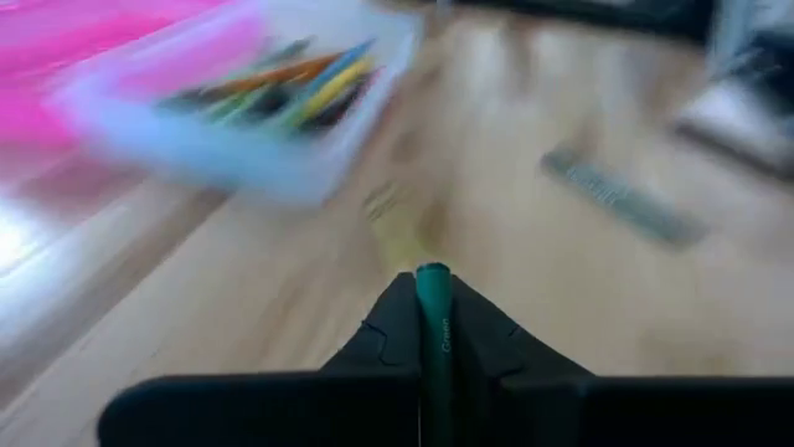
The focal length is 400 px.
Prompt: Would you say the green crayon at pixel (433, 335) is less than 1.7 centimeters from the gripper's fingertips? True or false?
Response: False

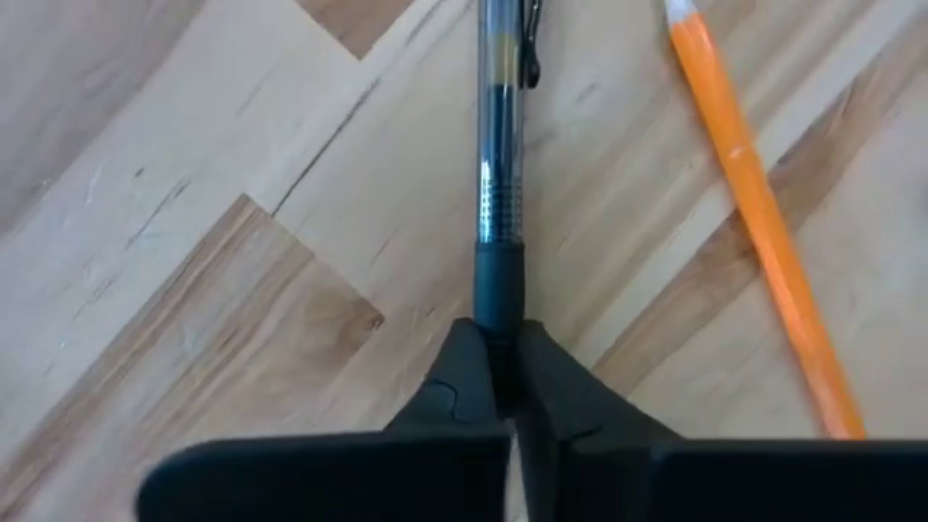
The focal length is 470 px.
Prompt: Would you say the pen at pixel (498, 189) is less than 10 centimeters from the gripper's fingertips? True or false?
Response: True

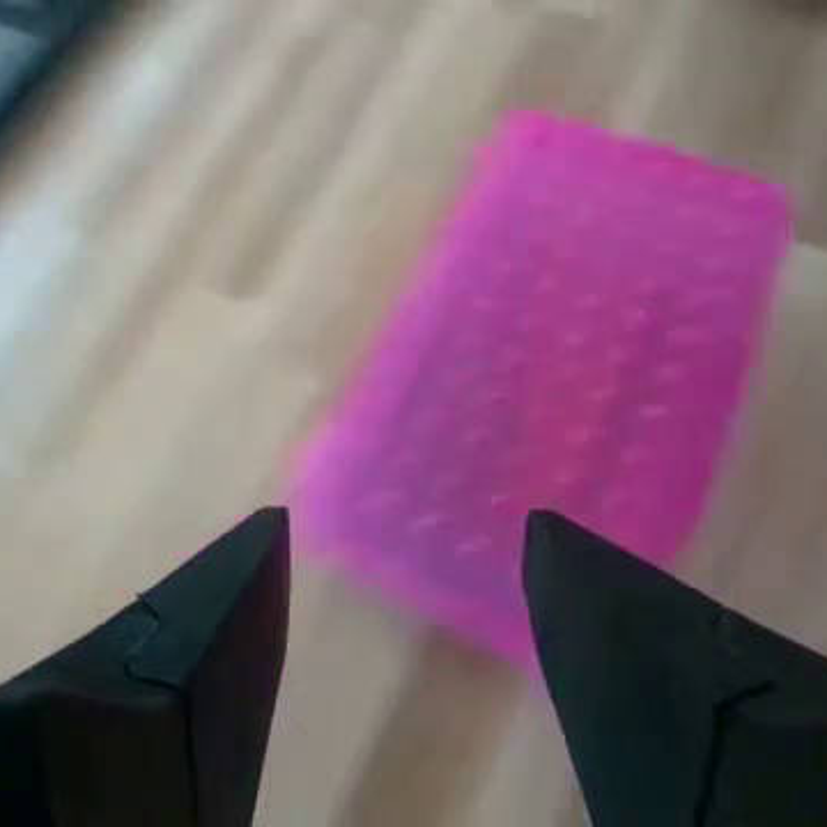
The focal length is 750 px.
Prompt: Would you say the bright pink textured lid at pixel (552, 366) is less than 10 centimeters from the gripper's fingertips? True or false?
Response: False

